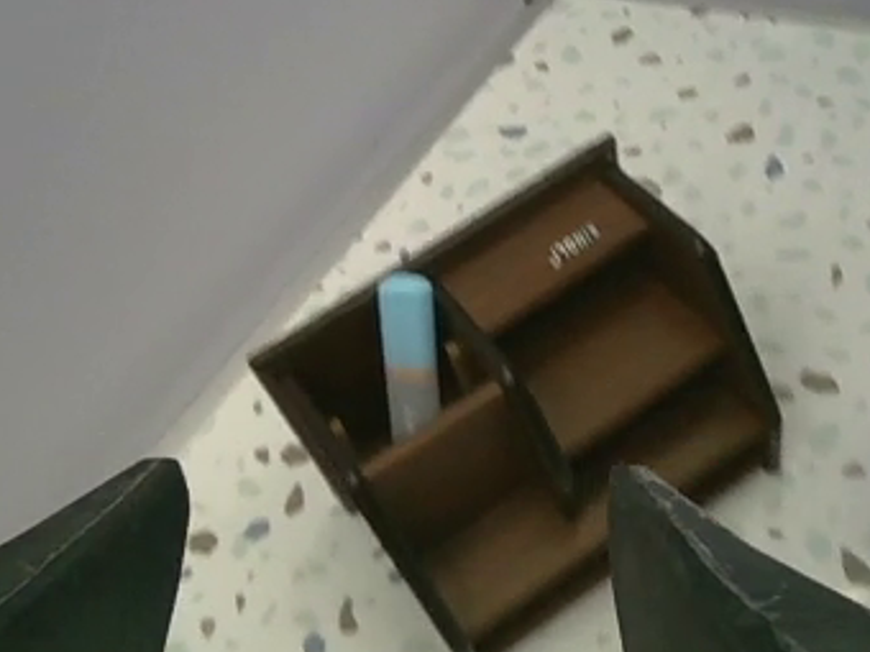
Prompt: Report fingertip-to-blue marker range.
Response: 28.2 cm

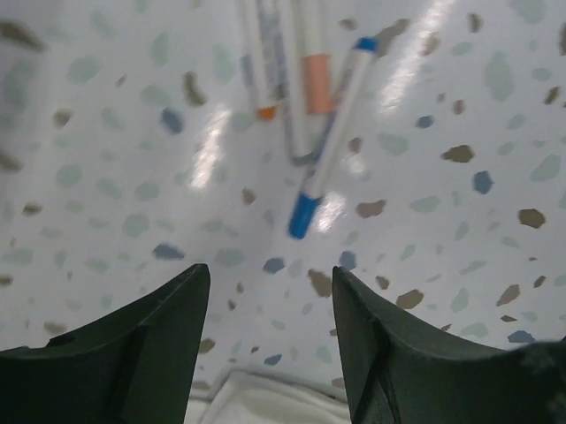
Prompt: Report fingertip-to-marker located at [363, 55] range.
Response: 12.5 cm

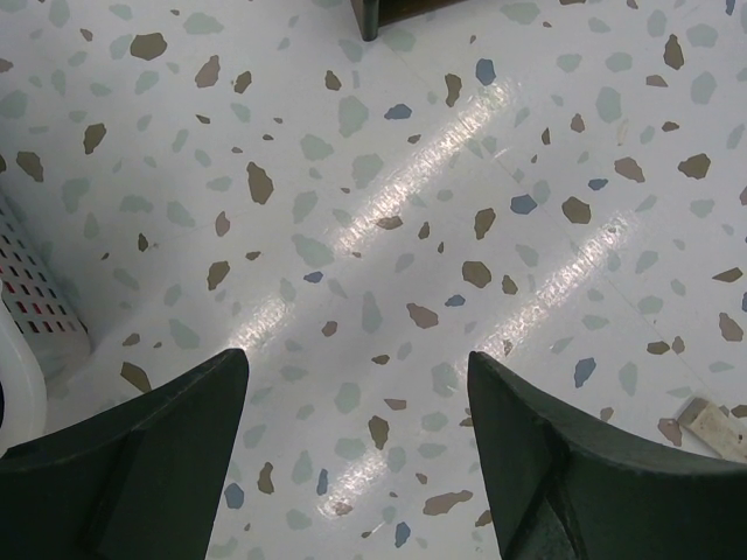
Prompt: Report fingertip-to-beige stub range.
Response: 25.1 cm

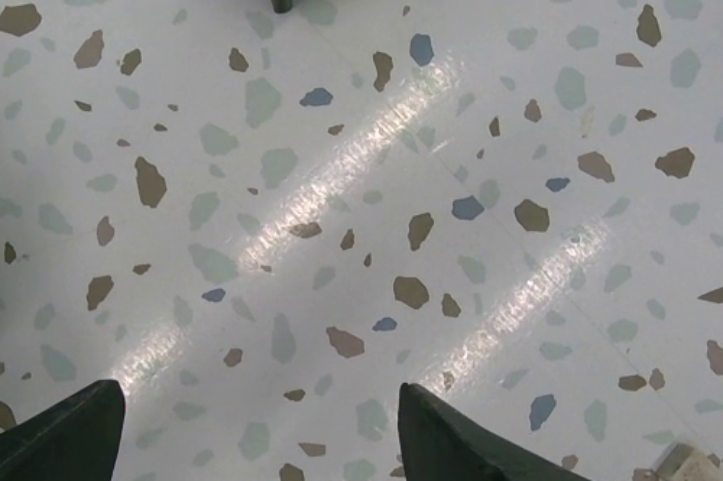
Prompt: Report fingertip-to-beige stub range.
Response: 24.1 cm

